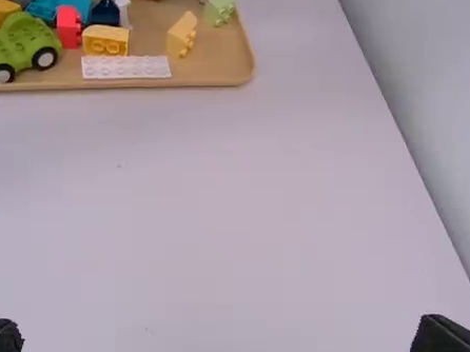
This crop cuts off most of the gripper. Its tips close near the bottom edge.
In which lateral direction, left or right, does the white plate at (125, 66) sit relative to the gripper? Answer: Left
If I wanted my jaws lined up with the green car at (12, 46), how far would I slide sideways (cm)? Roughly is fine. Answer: 21 cm left
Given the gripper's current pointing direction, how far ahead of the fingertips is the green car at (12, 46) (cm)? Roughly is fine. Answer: 37 cm
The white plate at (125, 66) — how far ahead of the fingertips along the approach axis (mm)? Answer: 399 mm
